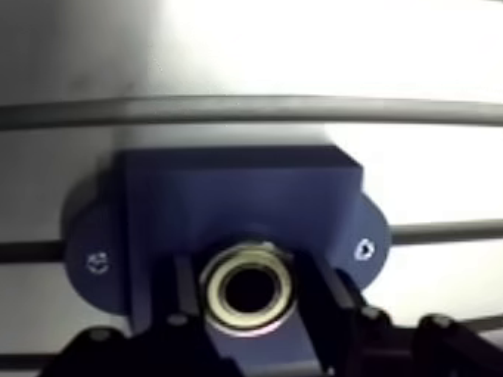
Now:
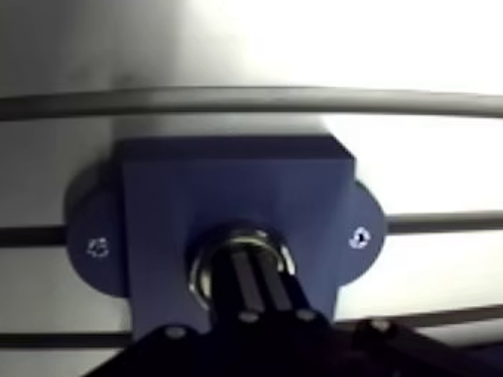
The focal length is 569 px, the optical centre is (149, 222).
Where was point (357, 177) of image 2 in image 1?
[363, 187]
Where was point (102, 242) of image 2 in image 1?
[102, 257]
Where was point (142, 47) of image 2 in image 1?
[143, 55]
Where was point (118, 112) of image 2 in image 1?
[118, 122]
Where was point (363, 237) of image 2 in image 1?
[367, 249]
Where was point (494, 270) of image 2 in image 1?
[495, 280]
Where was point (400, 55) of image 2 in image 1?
[402, 63]
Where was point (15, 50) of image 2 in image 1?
[13, 57]
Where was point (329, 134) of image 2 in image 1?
[333, 144]
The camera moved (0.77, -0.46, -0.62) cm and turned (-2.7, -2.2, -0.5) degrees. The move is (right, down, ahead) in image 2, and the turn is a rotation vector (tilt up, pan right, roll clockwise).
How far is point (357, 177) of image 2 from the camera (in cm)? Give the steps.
Same point in image 1: (363, 187)
Lens distortion: too large to triangulate
Estimated depth ≈ 20.2 cm
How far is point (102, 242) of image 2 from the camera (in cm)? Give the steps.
Same point in image 1: (102, 257)
Lens distortion: small
With the camera's turn undone = (102, 257) rotated by (2.7, 2.2, 0.5) degrees = (124, 230)
Parallax in x = 124 − 102 = 22 px
Pixels from centre = 124 − 149 = -25 px
Depth = (focal length × move right − pixels from centre × move ahead) / parallax = (569 × 0.77 − (-25) × (-0.62)) / 22 = (438.13 − 15.5) / 22 = 422.63 / 22 = 19.2 cm
